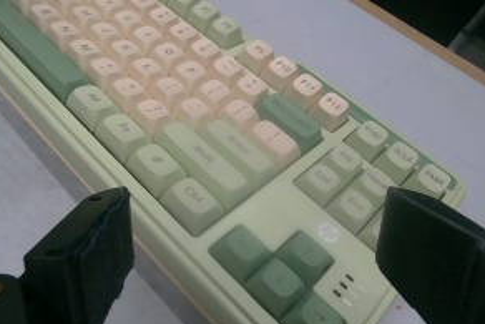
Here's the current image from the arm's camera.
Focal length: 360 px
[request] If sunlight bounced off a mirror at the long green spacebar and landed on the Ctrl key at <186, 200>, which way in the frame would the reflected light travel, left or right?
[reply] Right
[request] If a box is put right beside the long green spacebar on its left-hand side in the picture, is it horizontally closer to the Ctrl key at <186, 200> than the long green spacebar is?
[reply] No
